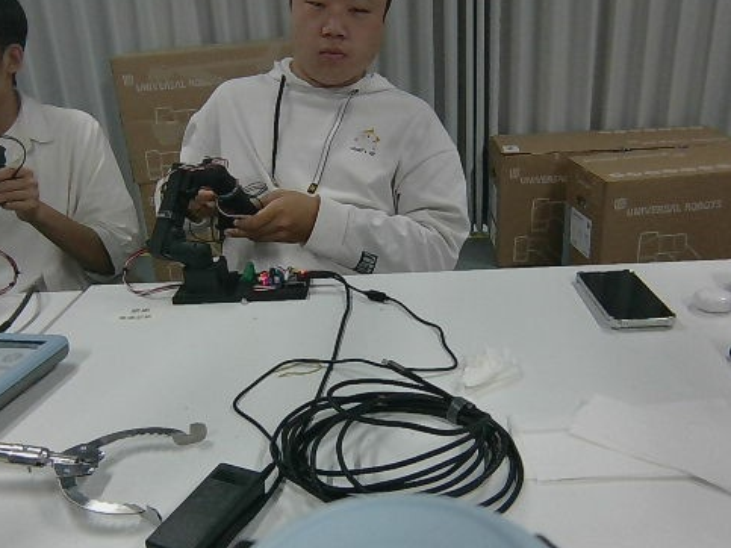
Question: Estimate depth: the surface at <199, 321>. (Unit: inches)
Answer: Approx. 37.1 inches

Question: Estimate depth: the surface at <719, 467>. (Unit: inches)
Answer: Approx. 24.1 inches

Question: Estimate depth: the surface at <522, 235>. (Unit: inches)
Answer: Approx. 112.5 inches

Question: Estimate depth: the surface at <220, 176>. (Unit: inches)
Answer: Approx. 43.5 inches

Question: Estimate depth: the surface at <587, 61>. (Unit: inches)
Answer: Approx. 119.0 inches

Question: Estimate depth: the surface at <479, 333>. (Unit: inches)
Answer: Approx. 34.1 inches

